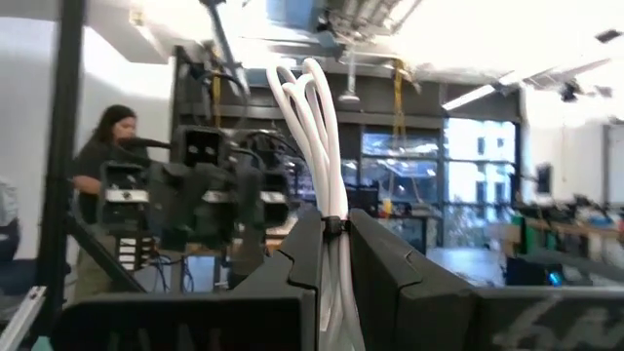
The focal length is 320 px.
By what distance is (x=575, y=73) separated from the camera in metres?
3.773

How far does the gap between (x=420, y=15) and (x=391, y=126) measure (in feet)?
4.736

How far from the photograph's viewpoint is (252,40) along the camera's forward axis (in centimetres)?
330.3

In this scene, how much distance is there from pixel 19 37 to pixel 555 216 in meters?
5.736

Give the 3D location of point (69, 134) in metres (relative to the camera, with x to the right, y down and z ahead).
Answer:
(-0.427, -0.065, 0.543)

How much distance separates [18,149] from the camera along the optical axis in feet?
9.991

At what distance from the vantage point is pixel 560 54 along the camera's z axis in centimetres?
274.9

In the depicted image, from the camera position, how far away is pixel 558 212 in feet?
9.918

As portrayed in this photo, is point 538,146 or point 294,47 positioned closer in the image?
point 294,47

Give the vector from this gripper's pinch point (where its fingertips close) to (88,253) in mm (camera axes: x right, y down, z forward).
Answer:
(-401, 126, 429)

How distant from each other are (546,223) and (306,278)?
3.753 m

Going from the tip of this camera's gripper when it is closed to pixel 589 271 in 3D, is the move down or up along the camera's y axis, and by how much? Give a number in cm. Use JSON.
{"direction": "down", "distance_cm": 80.3}

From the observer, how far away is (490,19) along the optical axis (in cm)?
320.4

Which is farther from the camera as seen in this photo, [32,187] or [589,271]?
[32,187]

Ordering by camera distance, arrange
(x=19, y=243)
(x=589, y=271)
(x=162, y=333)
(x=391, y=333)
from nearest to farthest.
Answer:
1. (x=162, y=333)
2. (x=391, y=333)
3. (x=19, y=243)
4. (x=589, y=271)

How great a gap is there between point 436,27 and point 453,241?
2756 mm

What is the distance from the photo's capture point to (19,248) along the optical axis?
207.8 centimetres

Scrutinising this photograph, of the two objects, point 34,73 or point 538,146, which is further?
point 538,146

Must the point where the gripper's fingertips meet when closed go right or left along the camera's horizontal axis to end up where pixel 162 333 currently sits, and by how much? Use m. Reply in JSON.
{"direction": "left", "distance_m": 0.027}

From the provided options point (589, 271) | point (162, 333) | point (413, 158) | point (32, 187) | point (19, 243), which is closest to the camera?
point (162, 333)

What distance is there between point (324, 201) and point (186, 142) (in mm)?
271

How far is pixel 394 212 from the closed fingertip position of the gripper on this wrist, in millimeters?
3849

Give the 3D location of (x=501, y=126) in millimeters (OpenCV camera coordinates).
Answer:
(2694, -630, 4356)

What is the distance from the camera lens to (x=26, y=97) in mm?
3113

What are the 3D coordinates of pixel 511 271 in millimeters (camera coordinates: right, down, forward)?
(1908, 959, 2926)

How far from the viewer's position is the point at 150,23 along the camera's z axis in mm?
3242

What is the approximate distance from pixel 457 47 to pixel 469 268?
8.599 ft
